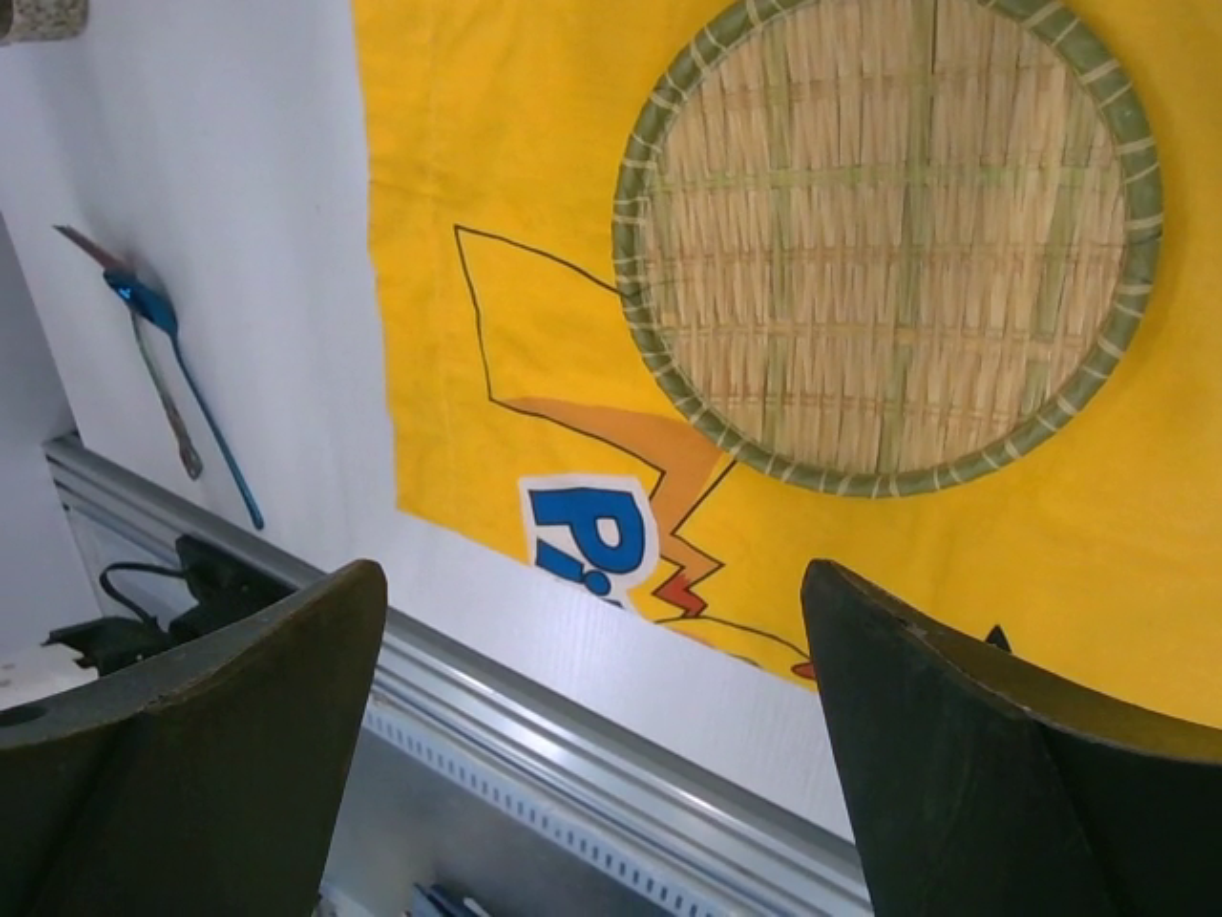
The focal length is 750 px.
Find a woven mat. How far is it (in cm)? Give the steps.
Position in the image: (888, 239)
Edges: (615, 248), (1158, 248)
Apparent span = 1158 - 615 = 543 px
Real span ≈ 17.6 cm
Distance = focal length * real span / apparent span = 750 * 17.6 / 543 = 24.3 cm
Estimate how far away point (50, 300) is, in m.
0.584
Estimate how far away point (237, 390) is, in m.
0.511
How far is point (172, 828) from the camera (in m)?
0.075
